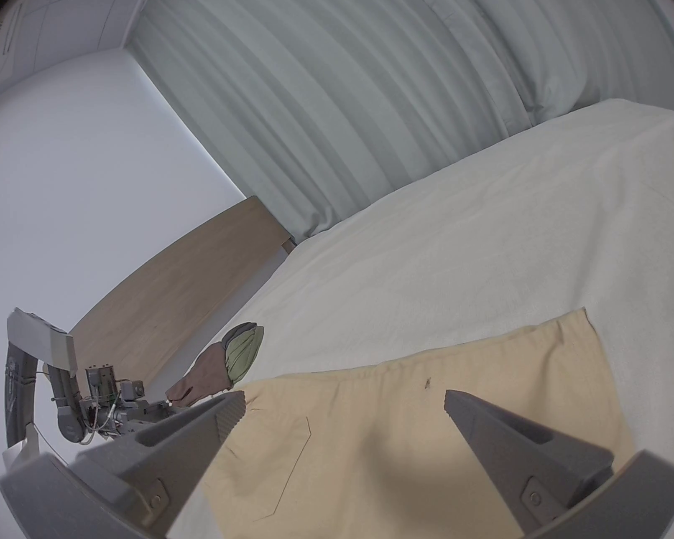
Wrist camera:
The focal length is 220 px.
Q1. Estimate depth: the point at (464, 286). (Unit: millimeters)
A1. roughly 249 millimeters

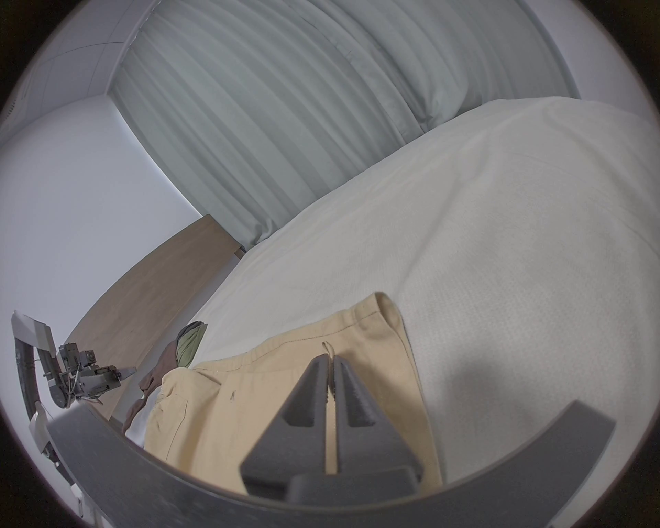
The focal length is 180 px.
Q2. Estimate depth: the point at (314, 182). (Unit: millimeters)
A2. roughly 1030 millimeters

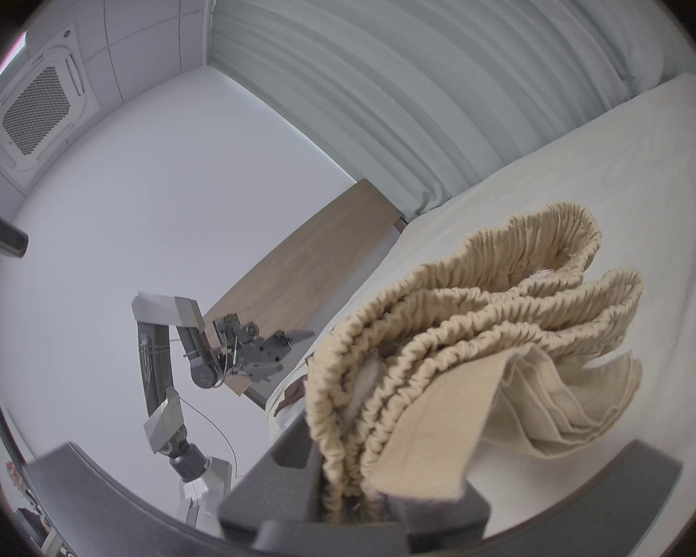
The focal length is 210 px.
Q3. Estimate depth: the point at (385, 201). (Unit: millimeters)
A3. roughly 1403 millimeters

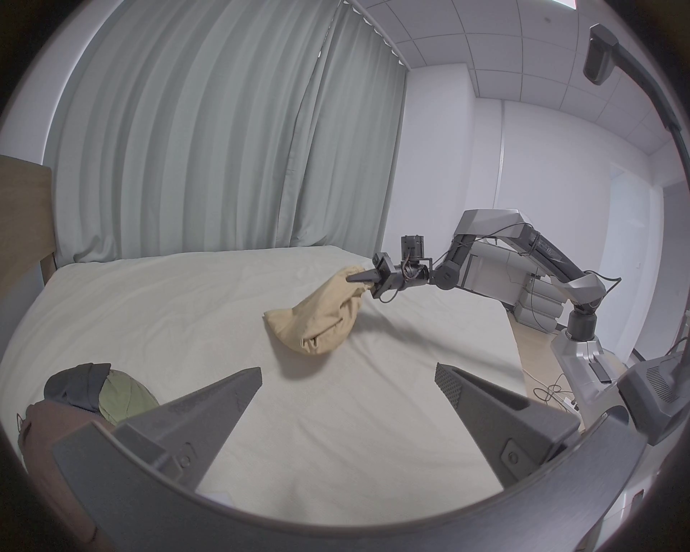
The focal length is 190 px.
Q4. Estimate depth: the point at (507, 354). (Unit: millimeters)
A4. roughly 441 millimeters

